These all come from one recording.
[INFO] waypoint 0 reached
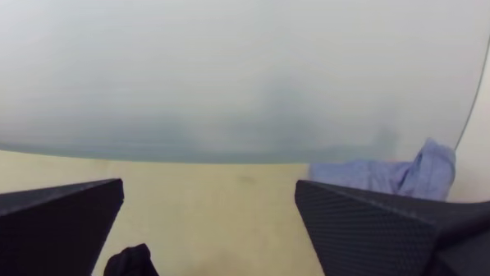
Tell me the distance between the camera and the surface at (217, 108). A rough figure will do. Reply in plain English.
It's roughly 24 inches from the lens.
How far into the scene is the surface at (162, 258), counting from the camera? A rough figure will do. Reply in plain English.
Roughly 15 inches from the viewpoint.
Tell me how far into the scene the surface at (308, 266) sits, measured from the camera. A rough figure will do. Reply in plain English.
It's about 14 inches away.
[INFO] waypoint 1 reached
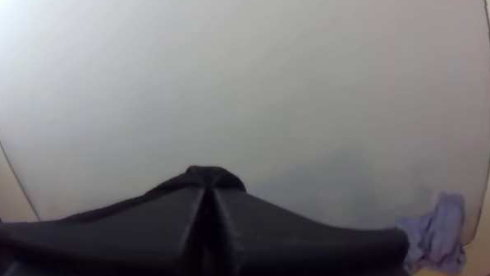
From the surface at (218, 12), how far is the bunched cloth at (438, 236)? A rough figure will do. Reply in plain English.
That's roughly 27 inches.
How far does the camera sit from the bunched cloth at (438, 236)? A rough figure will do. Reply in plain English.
It's about 18 inches away.
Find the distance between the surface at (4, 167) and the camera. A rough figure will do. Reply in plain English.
Roughly 40 inches from the viewpoint.
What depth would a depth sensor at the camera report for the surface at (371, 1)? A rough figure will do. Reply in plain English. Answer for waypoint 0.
The camera is 18 inches from the surface at (371, 1).
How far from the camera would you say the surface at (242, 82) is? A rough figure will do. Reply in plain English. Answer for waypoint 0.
That's 22 inches.
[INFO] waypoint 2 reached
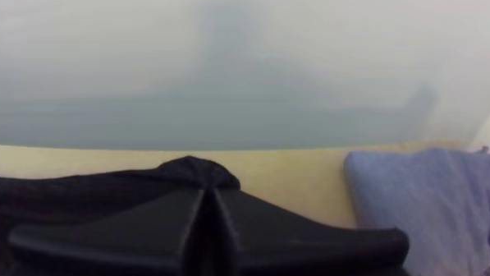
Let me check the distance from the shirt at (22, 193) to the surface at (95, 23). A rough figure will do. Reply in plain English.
Looks like 8 inches.
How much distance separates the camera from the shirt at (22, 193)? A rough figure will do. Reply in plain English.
That's 8 inches.
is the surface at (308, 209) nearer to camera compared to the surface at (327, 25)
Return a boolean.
True
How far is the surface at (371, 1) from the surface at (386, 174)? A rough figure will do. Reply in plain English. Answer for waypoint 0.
Roughly 12 inches in a straight line.
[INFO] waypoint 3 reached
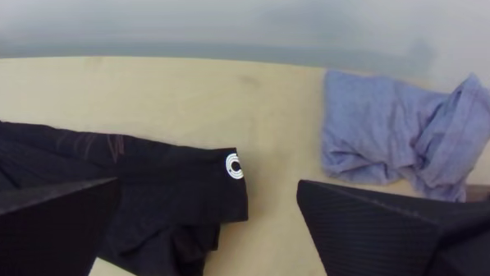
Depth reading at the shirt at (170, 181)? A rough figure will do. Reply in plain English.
12 inches.
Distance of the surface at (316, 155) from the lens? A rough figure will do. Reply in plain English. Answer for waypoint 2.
It's about 11 inches away.
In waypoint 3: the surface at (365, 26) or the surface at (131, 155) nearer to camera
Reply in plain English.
The surface at (131, 155) is nearer.
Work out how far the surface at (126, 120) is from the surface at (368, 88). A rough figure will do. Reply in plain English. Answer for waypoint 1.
About 26 inches apart.
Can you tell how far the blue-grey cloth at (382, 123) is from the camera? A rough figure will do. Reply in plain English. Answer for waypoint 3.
The camera is 13 inches from the blue-grey cloth at (382, 123).
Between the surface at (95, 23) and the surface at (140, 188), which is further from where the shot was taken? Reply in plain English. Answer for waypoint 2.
the surface at (95, 23)
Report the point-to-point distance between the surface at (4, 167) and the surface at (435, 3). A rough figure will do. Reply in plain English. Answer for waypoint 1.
approx 71 inches
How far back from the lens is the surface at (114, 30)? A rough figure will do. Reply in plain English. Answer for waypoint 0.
Looks like 20 inches.
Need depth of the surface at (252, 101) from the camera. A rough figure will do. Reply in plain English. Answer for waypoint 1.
Maybe 27 inches.
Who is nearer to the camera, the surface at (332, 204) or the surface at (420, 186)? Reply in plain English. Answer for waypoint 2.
I'd say the surface at (420, 186).
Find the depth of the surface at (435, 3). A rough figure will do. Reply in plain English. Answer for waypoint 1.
Roughly 20 inches from the viewpoint.
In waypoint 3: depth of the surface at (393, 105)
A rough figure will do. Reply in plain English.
It's about 13 inches away.
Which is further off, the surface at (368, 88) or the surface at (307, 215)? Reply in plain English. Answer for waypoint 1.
The surface at (307, 215).
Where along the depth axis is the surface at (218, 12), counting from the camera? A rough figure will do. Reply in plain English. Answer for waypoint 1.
The surface at (218, 12) sits about 24 inches away.
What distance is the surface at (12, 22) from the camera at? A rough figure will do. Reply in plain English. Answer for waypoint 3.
22 inches, roughly.
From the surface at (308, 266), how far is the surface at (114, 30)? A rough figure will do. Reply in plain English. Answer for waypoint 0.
Just about 22 inches.
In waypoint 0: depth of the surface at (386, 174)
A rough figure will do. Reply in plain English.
Maybe 17 inches.
